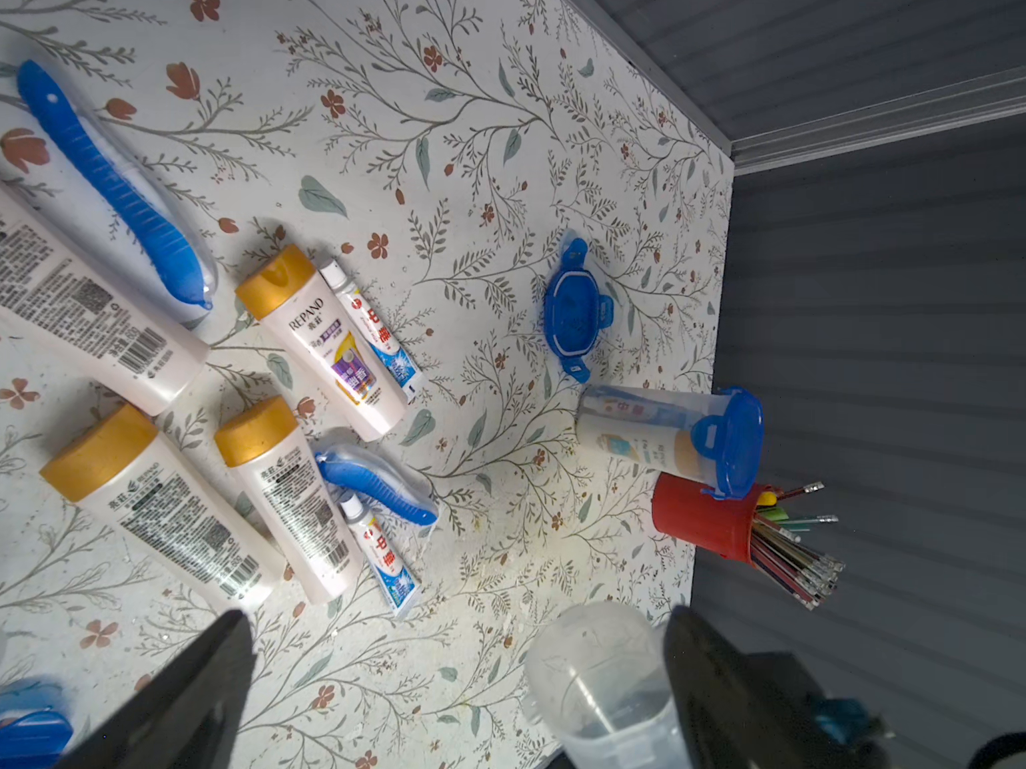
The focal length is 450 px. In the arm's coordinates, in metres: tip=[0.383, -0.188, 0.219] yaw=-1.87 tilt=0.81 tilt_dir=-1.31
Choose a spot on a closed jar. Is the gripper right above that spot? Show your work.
Closed jar: pixel (672, 445)
Spot straight below the gripper: (210, 454)
Error right in the picture ≈ 0.336 m
Error up in the picture ≈ -0.028 m (measured parallel to the ground, though from here the point appears above the landing spot)
Picture right, in the arm's axes = (cos(yaw), sin(yaw)) = (cos(-1.87), sin(-1.87)) = (-0.295, -0.956)
Picture up, in the arm's axes = (-sin(yaw), cos(yaw)) = (0.956, -0.295)
Move = error right × picture right + error up × picture up = 0.336 × (-0.295, -0.956) + (-0.028) × (0.956, -0.295) = (-0.126, -0.313) m
Target = tip + move = (0.383, -0.188) + (-0.126, -0.313) = (0.257, -0.501) m
Distance to move = √((-0.126)² + (-0.313)²) = 0.337 m
Lined up (within 0.02 m)? 0.337 ≥ 0.02, so no
